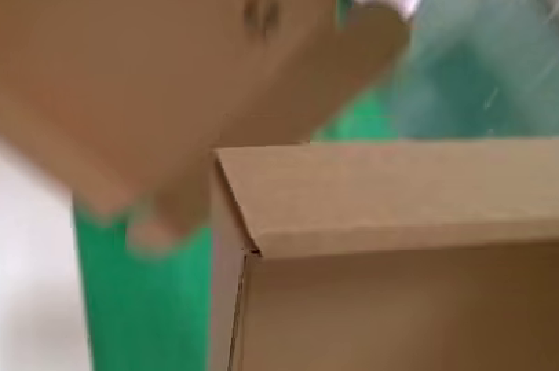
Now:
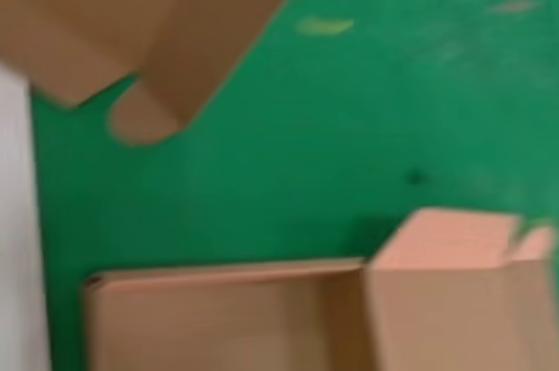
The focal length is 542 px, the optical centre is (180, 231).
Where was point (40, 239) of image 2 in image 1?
[88, 327]
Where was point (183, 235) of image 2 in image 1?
[185, 330]
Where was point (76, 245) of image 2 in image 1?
[113, 332]
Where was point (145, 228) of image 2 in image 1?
[159, 323]
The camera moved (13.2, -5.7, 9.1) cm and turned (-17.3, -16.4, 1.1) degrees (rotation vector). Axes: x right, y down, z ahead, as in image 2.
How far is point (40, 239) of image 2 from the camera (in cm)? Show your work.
Same point in image 1: (88, 327)
Lens distortion: small
Without the rotation = (88, 327) rotated by (17.3, 16.4, -1.1) degrees = (246, 161)
Disparity in x = 246 − 40 = 206 px
Pixels from centre = 246 − 180 = 66 px
Depth = (focal length × move right − pixels from centre × move ahead) ÷ disparity = (542 × 13.2 − 66 × 9.1) ÷ 206 = (7154.4 − 600.6) ÷ 206 = 6553.8 ÷ 206 = 31.8 cm
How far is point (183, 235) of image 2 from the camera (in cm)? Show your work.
Same point in image 1: (185, 330)
Lens distortion: small
Without the rotation = (185, 330) rotated by (17.3, 16.4, -1.1) degrees = (346, 163)
Disparity in x = 346 − 183 = 163 px
Pixels from centre = 346 − 180 = 166 px
Depth = (focal length × move right − pixels from centre × move ahead) ÷ disparity = (542 × 13.2 − 166 × 9.1) ÷ 163 = (7154.4 − 1510.6) ÷ 163 = 5643.8 ÷ 163 = 34.6 cm
